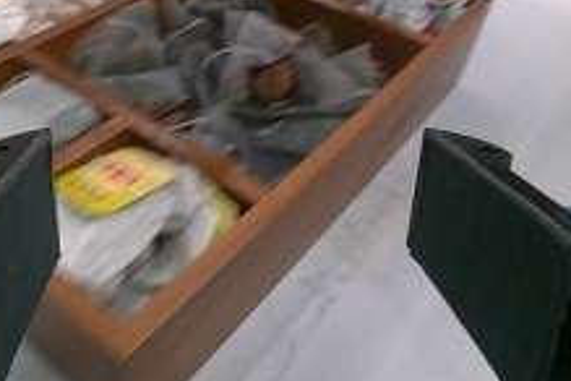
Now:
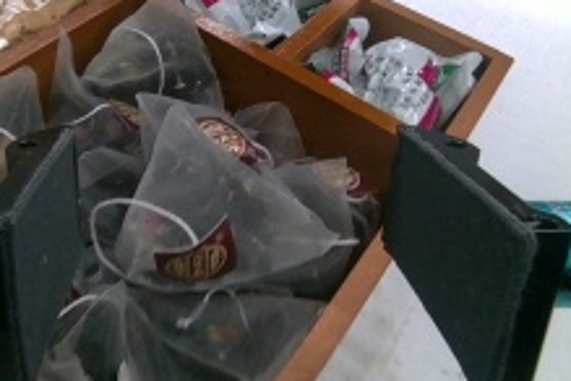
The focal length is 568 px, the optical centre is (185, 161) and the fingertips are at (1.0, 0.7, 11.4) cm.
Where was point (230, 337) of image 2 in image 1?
[294, 138]
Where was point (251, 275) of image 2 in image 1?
[306, 107]
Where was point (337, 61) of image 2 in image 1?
out of view
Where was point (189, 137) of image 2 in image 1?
[261, 30]
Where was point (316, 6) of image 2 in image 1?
out of view
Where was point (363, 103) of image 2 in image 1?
[380, 20]
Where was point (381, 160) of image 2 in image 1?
[396, 53]
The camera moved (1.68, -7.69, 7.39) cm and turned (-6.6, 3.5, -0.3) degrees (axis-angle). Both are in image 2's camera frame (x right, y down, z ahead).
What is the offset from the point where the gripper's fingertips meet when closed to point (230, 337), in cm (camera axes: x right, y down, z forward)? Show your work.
Same point in image 1: (294, 138)
Lens distortion: small
Without the rotation = (294, 138) rotated by (6.6, -3.5, 0.3) degrees = (260, 73)
Shift in y = 73 - 337 = -264 px
Pixels from centre = 73 - 161 = -88 px
Depth = (focal length * move down - pixels from centre * move ahead) / shift = (568 * (-7.69) - (-88) * 7.39) / (-264) = (-4367.92 - (-650.32)) / (-264) = -3717.6 / (-264) = 14.1 cm
Right of the camera = (x - centre x) * depth / focal length = (230 - 185) * 14.1 / 568 = 1.1 cm
Down from the camera = (y - centre y) * depth / focal length = (337 - 161) * 14.1 / 568 = 4.4 cm
Offset = (right, down, depth) - fingertips = (1.1, 4.4, 14.1) - (1.0, 0.7, 11.4) = (0.1, 3.7, 2.7) cm
If I closed now, would that point be between the fingertips? no
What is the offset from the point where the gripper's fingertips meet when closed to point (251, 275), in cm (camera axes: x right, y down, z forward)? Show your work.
Same point in image 1: (306, 107)
Lens distortion: small
Without the rotation = (306, 107) rotated by (6.6, -3.5, 0.3) degrees = (272, 41)
Shift in y = 41 - 275 = -234 px
Pixels from centre = 41 - 161 = -120 px
Depth = (focal length * move down - pixels from centre * move ahead) / shift = (568 * (-7.69) - (-120) * 7.39) / (-234) = (-4367.92 - (-886.8)) / (-234) = -3481.12 / (-234) = 14.9 cm
Right of the camera = (x - centre x) * depth / focal length = (251 - 185) * 14.9 / 568 = 1.7 cm
Down from the camera = (y - centre y) * depth / focal length = (275 - 161) * 14.9 / 568 = 3.0 cm
Offset = (right, down, depth) - fingertips = (1.7, 3.0, 14.9) - (1.0, 0.7, 11.4) = (0.7, 2.3, 3.5) cm
If I closed now, would that point be between the fingertips? no
